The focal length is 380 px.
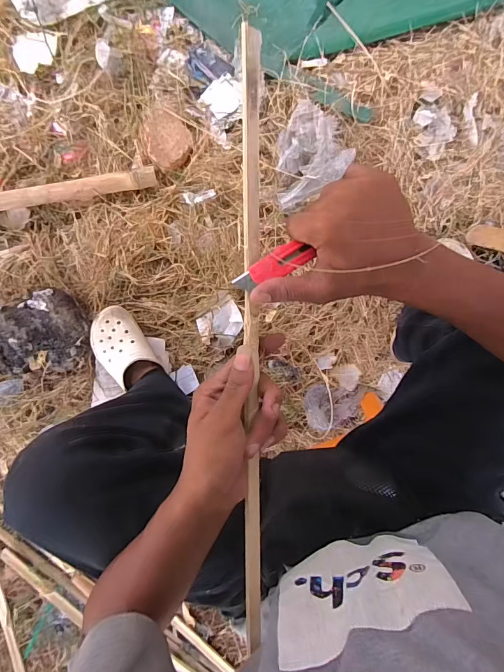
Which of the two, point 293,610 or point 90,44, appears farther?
point 90,44

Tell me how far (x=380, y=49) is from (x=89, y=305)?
2.655 feet

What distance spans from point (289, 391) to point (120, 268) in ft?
1.464

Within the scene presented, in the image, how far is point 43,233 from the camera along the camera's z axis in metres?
0.809

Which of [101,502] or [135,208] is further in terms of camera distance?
[135,208]

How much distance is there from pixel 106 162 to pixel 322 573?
848 mm

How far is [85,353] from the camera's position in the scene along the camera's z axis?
30.79 inches

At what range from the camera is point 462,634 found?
0.778 ft

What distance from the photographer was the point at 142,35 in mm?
814

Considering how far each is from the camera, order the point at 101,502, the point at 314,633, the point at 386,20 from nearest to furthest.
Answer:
the point at 314,633 < the point at 101,502 < the point at 386,20

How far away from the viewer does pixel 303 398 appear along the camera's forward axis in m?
0.802

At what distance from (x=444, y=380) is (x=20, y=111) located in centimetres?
100.3

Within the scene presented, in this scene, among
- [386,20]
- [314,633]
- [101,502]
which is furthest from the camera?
[386,20]

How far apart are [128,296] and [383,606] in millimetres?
703

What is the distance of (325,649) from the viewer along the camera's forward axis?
27.6 cm

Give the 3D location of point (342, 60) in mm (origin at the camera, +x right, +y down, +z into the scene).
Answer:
(189, -577, 788)

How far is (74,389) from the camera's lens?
2.633 feet

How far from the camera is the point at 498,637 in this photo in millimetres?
232

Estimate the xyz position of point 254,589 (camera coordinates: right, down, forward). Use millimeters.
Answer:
(2, 226, 335)

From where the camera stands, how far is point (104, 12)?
794 millimetres

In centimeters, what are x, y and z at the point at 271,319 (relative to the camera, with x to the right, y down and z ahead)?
(4.1, -3.4, 79.5)

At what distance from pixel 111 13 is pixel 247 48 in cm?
75.1
